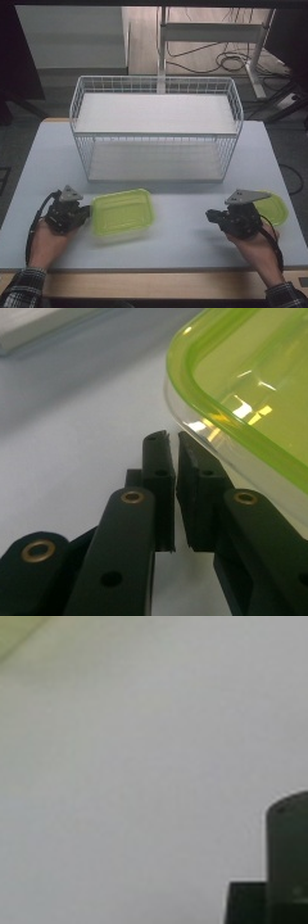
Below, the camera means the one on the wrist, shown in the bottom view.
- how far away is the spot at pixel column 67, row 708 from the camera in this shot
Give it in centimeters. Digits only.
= 21.5
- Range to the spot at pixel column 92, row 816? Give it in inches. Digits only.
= 7.4
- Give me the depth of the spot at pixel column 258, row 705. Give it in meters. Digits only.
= 0.197
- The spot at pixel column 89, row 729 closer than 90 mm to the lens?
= No.
